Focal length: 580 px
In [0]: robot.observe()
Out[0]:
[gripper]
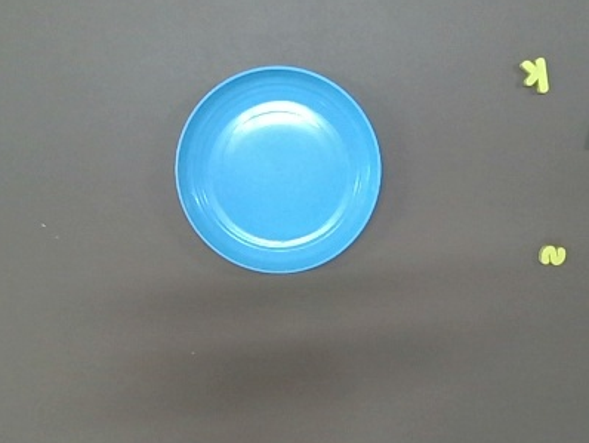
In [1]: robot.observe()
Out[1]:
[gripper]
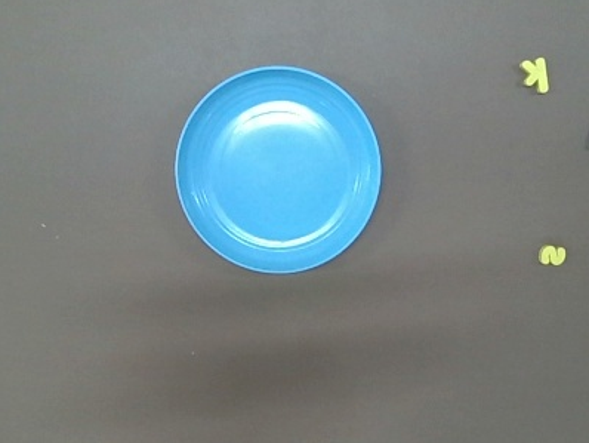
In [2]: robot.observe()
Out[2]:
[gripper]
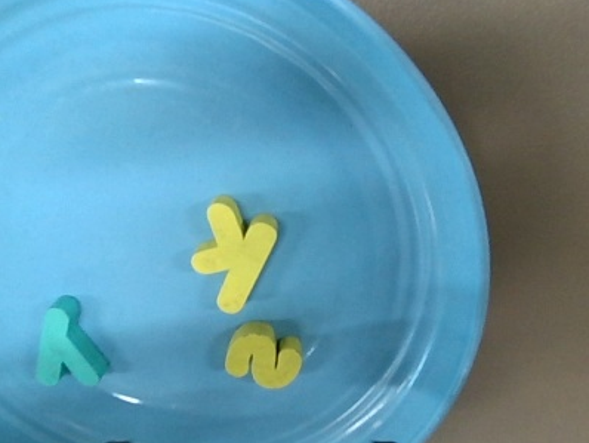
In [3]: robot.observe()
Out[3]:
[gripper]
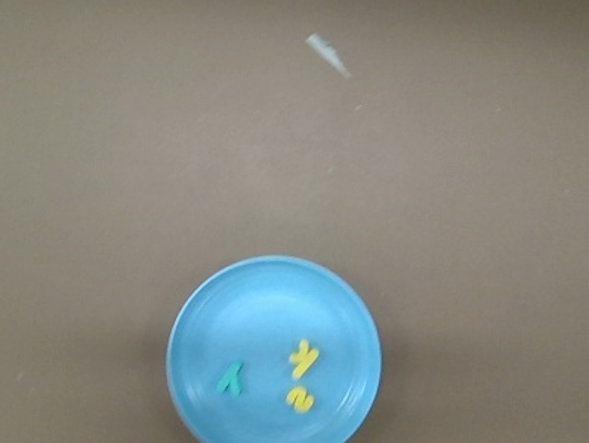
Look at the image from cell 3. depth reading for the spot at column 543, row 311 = 55.7 centimetres.
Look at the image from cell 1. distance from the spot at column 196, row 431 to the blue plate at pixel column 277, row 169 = 29.7 centimetres.
